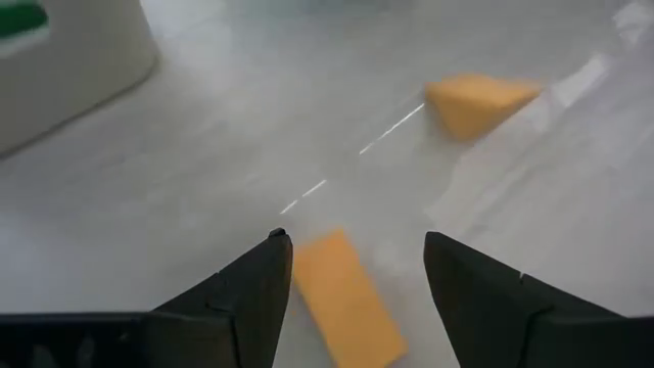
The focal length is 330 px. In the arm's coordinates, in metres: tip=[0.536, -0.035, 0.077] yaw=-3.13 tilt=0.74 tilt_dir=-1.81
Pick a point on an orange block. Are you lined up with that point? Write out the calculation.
Orange block: pixel (358, 326)
Spot straight below the gripper: (328, 265)
Error right in the picture ≈ 0.013 m
Error up in the picture ≈ -0.027 m
Picture right, in the arm's axes = (cos(yaw), sin(yaw)) = (cos(-3.13), sin(-3.13)) = (-1.000, -0.012)
Picture up, in the arm's axes = (-sin(yaw), cos(yaw)) = (0.012, -1.000)
Move = error right × picture right + error up × picture up = 0.013 × (-1.000, -0.012) + (-0.027) × (0.012, -1.000) = (-0.013, 0.027) m
Target = tip + move = (0.536, -0.035) + (-0.013, 0.027) = (0.523, -0.008) m
Distance to move = √((-0.013)² + 0.027²) = 0.030 m
Lined up (within 0.02 m)? 0.030 ≥ 0.02, so no
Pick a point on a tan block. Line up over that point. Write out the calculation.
Tan block: pixel (475, 100)
Spot straight below the gripper: (328, 265)
Error right in the picture ≈ 0.085 m
Error up in the picture ≈ 0.094 m
Picture right, in the arm's axes = (cos(yaw), sin(yaw)) = (cos(-3.13), sin(-3.13)) = (-1.000, -0.012)
Picture up, in the arm's axes = (-sin(yaw), cos(yaw)) = (0.012, -1.000)
Move = error right × picture right + error up × picture up = 0.085 × (-1.000, -0.012) + 0.094 × (0.012, -1.000) = (-0.084, -0.095) m
Target = tip + move = (0.536, -0.035) + (-0.084, -0.095) = (0.452, -0.130) m
Distance to move = √((-0.084)² + (-0.095)²) = 0.127 m
Already lined up (within 0.02 m)? 0.127 ≥ 0.02, so no
